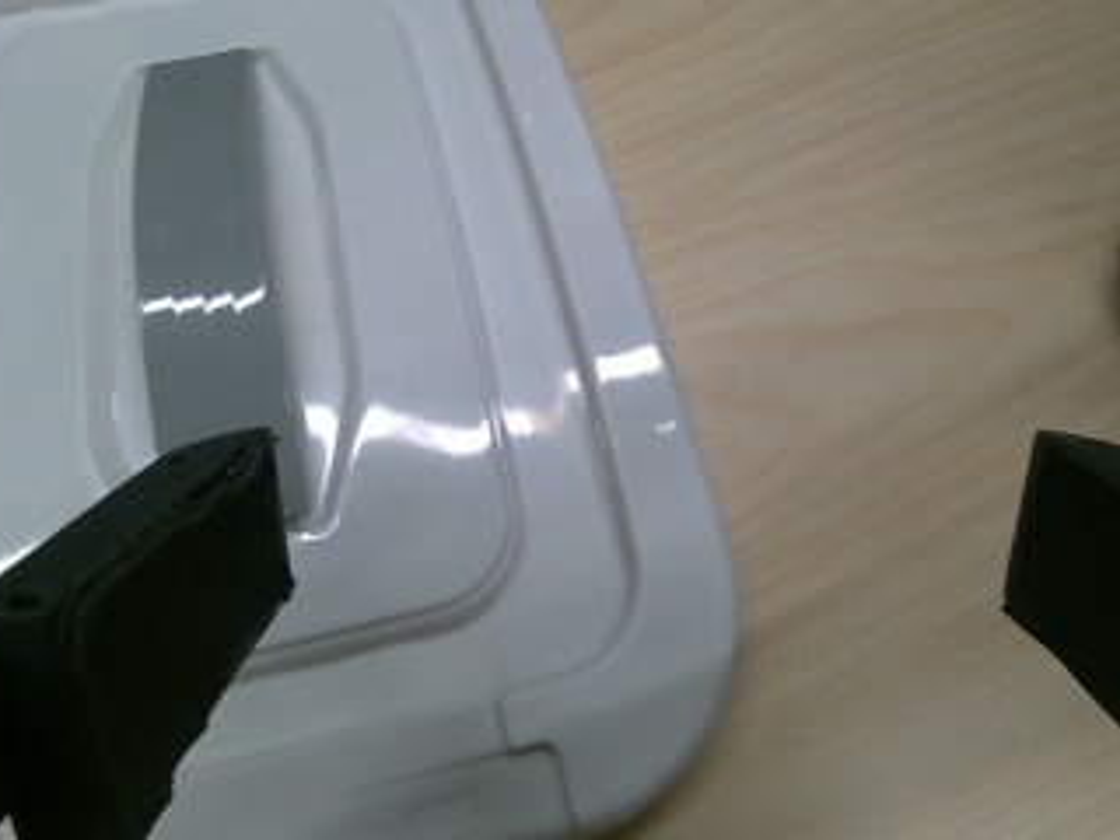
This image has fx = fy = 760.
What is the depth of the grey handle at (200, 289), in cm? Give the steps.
Real size ≈ 2.5 cm
Endpoints: (136, 296), (272, 282)
Apparent size = √((272 − 136)² + (296 − 282)²) = 137 px
Depth = focal length × real size / apparent size = 760 × 2.5 / 137 = 13.9 cm
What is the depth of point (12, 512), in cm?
14.6
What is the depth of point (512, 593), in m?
0.145
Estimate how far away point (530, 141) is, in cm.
18.4
